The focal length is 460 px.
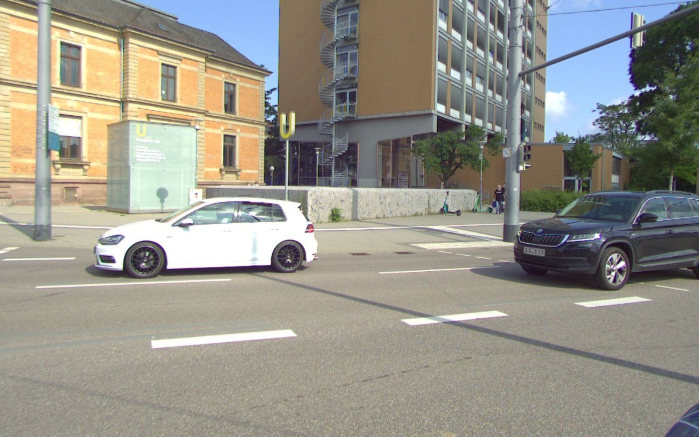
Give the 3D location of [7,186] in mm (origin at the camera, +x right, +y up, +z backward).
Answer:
(-18458, 1636, -23895)

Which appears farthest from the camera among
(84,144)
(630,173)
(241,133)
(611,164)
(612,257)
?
(630,173)

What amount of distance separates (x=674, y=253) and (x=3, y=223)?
1931 cm

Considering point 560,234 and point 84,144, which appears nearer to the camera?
point 560,234

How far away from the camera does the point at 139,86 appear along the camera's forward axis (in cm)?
2899

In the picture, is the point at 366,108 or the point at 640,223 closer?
the point at 640,223

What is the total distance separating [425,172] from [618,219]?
117 ft

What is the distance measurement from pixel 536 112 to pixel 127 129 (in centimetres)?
6216

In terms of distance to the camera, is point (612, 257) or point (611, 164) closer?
point (612, 257)

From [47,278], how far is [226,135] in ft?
100

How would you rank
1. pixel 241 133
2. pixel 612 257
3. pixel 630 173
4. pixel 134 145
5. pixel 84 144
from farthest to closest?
1. pixel 630 173
2. pixel 241 133
3. pixel 84 144
4. pixel 134 145
5. pixel 612 257

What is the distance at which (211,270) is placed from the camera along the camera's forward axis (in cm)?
878

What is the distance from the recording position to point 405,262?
10665 mm

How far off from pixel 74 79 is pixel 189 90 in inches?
302

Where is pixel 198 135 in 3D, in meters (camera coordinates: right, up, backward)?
(-11.04, 5.83, -32.90)

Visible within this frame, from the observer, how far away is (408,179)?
3776 cm

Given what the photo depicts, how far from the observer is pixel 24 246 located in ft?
37.8

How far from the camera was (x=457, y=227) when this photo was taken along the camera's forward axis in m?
18.5

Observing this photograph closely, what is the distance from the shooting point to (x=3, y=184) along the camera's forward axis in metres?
23.7

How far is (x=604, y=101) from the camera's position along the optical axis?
81.0m

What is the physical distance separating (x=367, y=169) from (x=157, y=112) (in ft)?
64.7

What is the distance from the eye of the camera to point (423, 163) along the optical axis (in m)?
37.1

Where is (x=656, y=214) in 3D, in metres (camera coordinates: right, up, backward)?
(5.36, 0.08, -8.46)
